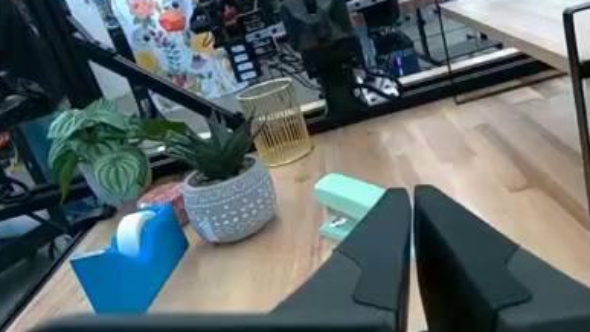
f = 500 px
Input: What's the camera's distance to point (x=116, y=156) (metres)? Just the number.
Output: 0.701
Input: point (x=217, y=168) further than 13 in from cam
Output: Yes
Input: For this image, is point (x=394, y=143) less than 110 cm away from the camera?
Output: Yes
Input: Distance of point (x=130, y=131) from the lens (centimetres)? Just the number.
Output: 70.6
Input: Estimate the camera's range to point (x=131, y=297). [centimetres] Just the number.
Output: 45.8
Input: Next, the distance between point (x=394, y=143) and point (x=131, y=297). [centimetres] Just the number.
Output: 34.9
